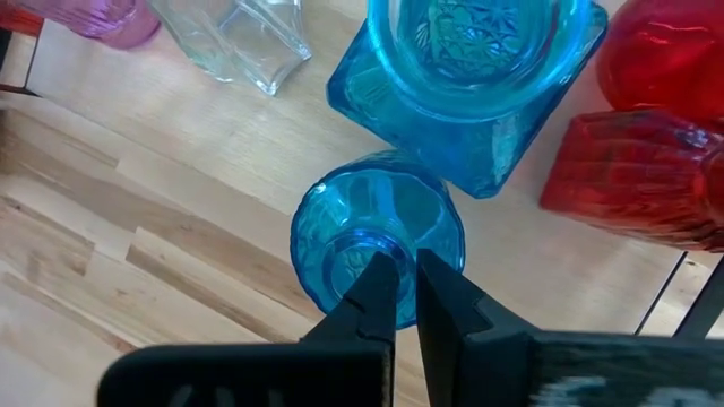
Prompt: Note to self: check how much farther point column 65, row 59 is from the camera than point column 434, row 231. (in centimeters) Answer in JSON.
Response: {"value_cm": 12.0}

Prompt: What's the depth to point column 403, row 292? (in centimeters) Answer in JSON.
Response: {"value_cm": 9.6}

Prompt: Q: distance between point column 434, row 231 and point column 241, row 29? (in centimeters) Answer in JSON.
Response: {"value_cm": 17.5}

